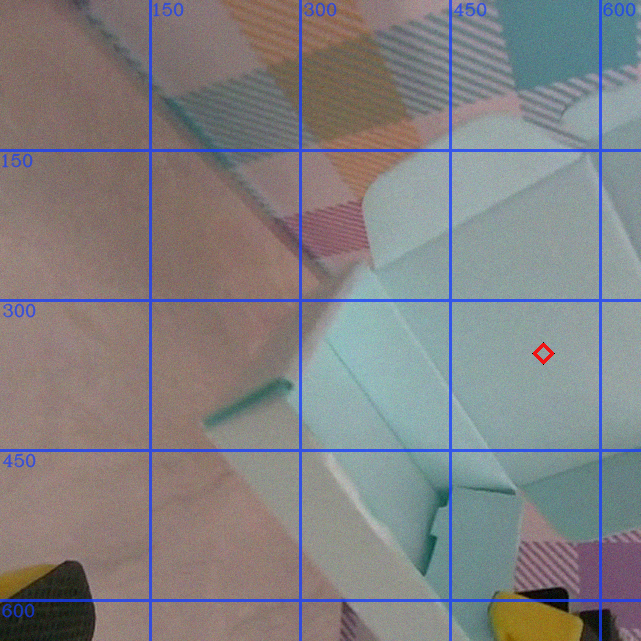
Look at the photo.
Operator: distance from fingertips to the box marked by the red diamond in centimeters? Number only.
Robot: 19.7
